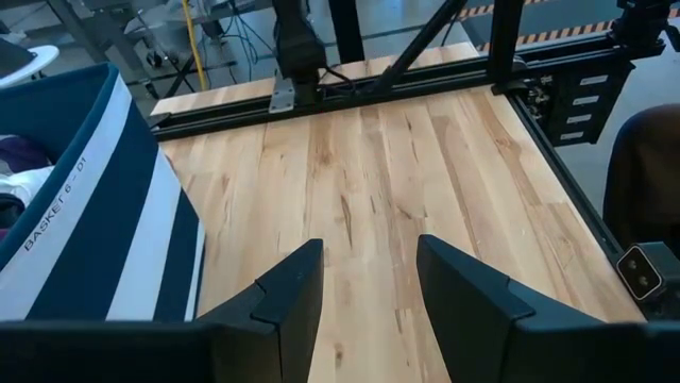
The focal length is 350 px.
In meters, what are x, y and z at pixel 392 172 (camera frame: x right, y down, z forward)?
(0.082, -0.037, 0.568)

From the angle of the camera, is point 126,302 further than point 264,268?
No

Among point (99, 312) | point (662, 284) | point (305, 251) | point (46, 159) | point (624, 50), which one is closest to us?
point (305, 251)

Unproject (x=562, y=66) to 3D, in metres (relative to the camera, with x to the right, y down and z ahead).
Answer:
(0.416, -0.244, 0.646)

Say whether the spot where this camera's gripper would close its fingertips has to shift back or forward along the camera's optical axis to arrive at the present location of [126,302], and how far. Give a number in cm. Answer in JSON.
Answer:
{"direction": "forward", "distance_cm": 20.6}

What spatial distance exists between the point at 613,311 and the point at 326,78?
671mm

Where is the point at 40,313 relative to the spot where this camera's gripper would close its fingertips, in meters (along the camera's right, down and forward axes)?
(-0.208, 0.058, 0.113)

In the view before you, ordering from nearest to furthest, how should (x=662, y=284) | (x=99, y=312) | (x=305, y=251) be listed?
1. (x=305, y=251)
2. (x=99, y=312)
3. (x=662, y=284)

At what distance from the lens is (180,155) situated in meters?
0.717

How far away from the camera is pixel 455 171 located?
54.1 cm

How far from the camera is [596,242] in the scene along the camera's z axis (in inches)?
16.32

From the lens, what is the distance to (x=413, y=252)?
457 mm

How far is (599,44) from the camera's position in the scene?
0.659m

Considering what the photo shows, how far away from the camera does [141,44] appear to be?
2691 mm

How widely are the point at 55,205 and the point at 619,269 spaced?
0.534 metres

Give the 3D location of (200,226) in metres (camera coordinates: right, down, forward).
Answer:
(-0.223, 0.048, 0.536)

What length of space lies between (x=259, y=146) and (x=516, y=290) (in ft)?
2.167

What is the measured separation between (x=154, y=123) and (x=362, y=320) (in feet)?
2.218

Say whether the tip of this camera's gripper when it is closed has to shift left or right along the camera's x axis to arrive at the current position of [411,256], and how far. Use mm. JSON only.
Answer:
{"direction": "right", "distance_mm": 81}

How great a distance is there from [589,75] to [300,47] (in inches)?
21.79

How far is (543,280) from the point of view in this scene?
0.397 m

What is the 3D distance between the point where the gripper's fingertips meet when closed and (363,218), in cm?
40.6

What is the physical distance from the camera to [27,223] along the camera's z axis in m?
0.222

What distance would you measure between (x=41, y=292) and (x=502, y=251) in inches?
17.73

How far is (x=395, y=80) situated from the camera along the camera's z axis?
0.694 meters

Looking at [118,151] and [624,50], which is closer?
[118,151]

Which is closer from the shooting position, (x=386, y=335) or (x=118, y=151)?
(x=118, y=151)
